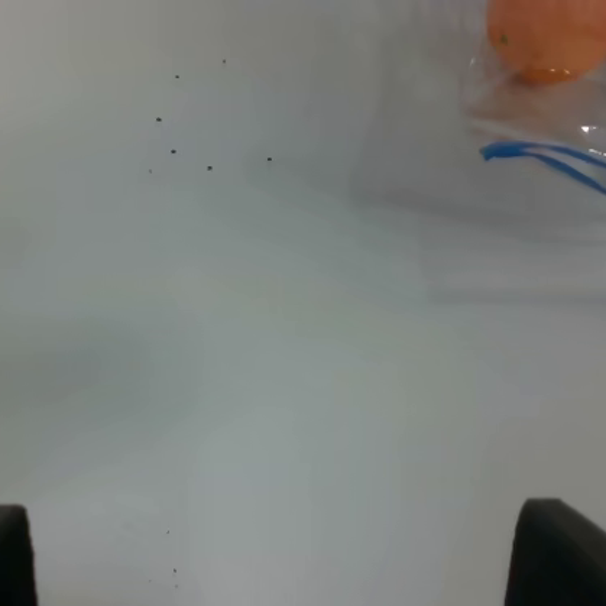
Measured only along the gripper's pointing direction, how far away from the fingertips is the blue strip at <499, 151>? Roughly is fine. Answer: 39 cm
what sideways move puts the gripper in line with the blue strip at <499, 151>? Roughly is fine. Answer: right: 14 cm
